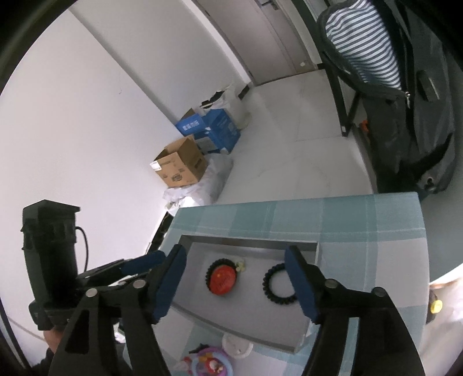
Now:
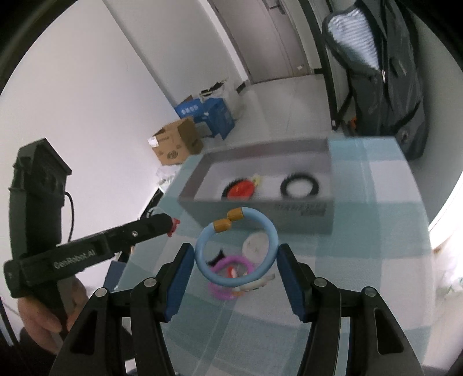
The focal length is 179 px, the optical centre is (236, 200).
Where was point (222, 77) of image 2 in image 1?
[222, 84]
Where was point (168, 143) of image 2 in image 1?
[170, 167]
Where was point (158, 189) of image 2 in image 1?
[167, 213]
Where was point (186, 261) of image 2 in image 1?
on the gripper
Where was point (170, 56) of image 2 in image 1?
[164, 70]
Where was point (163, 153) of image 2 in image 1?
[167, 176]
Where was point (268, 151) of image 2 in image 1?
[247, 244]
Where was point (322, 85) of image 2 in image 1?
[327, 84]
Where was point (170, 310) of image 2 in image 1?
on the gripper
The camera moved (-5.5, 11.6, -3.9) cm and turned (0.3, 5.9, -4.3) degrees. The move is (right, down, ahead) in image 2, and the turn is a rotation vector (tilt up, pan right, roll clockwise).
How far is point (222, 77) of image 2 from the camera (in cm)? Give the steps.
Same point in image 1: (222, 84)
Lens distortion: too large to triangulate
Estimated depth ≈ 168.3 cm
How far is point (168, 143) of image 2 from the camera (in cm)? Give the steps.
Same point in image 1: (170, 167)
Lens distortion: too large to triangulate
Estimated depth ≈ 94.3 cm
